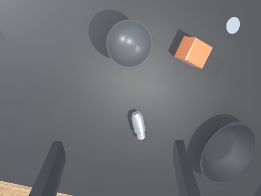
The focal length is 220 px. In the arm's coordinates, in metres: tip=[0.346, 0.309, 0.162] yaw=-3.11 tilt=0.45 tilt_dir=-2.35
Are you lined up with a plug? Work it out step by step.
Plug: pixel (138, 124)
Where the gripper would land: (81, 80)
Error right in the image ≈ 0.075 m
Error up in the image ≈ -0.070 m
Image right, in the arm's axes = (cos(yaw), sin(yaw)) = (cos(-3.11), sin(-3.11)) = (-1.000, -0.032)
Image up, in the arm's axes = (-sin(yaw), cos(yaw)) = (0.032, -1.000)
Move = error right · image right + error up · image up = 0.075 · (-1.000, -0.032) + (-0.070) · (0.032, -1.000) = (-0.077, 0.068) m
Target = tip + move = (0.346, 0.309) + (-0.077, 0.068) = (0.269, 0.377) m
Length of the move = √((-0.077)² + 0.068²) = 0.103 m
Lined up (within 0.02 m)? 0.103 ≥ 0.02, so no
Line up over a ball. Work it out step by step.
Ball: pixel (129, 43)
Where the gripper would land: (81, 80)
Error right in the image ≈ 0.050 m
Error up in the image ≈ 0.051 m
Image right, in the arm's axes = (cos(yaw), sin(yaw)) = (cos(-3.11), sin(-3.11)) = (-1.000, -0.032)
Image up, in the arm's axes = (-sin(yaw), cos(yaw)) = (0.032, -1.000)
Move = error right · image right + error up · image up = 0.050 · (-1.000, -0.032) + 0.051 · (0.032, -1.000) = (-0.048, -0.053) m
Target = tip + move = (0.346, 0.309) + (-0.048, -0.053) = (0.298, 0.256) m
Length of the move = √((-0.048)² + (-0.053)²) = 0.072 m
Already lined up (within 0.02 m)? 0.072 ≥ 0.02, so no
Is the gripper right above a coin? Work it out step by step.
Coin: pixel (233, 25)
Where the gripper would land: (81, 80)
Error right in the image ≈ 0.237 m
Error up in the image ≈ 0.067 m
Image right, in the arm's axes = (cos(yaw), sin(yaw)) = (cos(-3.11), sin(-3.11)) = (-1.000, -0.032)
Image up, in the arm's axes = (-sin(yaw), cos(yaw)) = (0.032, -1.000)
Move = error right · image right + error up · image up = 0.237 · (-1.000, -0.032) + 0.067 · (0.032, -1.000) = (-0.235, -0.075) m
Target = tip + move = (0.346, 0.309) + (-0.235, -0.075) = (0.111, 0.234) m
Length of the move = √((-0.235)² + (-0.075)²) = 0.247 m
Lined up (within 0.02 m)? 0.247 ≥ 0.02, so no
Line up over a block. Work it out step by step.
Block: pixel (193, 52)
Where the gripper would land: (81, 80)
Error right in the image ≈ 0.148 m
Error up in the image ≈ 0.034 m
Image right, in the arm's axes = (cos(yaw), sin(yaw)) = (cos(-3.11), sin(-3.11)) = (-1.000, -0.032)
Image up, in the arm's axes = (-sin(yaw), cos(yaw)) = (0.032, -1.000)
Move = error right · image right + error up · image up = 0.148 · (-1.000, -0.032) + 0.034 · (0.032, -1.000) = (-0.147, -0.039) m
Target = tip + move = (0.346, 0.309) + (-0.147, -0.039) = (0.199, 0.270) m
Length of the move = √((-0.147)² + (-0.039)²) = 0.152 m
Already lined up (within 0.02 m)? 0.152 ≥ 0.02, so no
